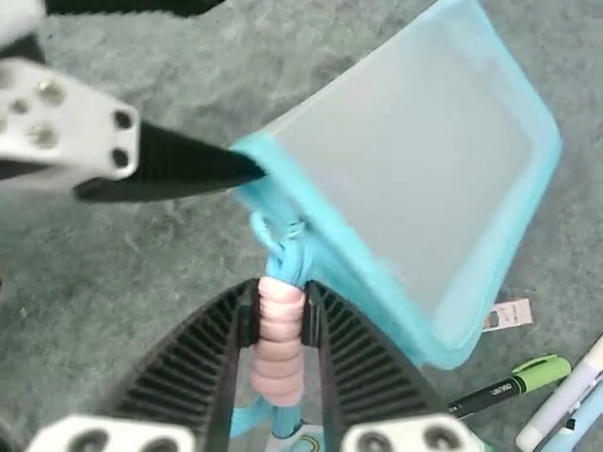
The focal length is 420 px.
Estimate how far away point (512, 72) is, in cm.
29.0
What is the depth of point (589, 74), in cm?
30.3
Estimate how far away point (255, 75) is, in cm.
26.5
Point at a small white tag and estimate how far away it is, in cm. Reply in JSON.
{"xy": [509, 314], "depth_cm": 26.4}
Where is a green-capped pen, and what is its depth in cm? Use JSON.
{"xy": [529, 372], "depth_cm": 26.8}
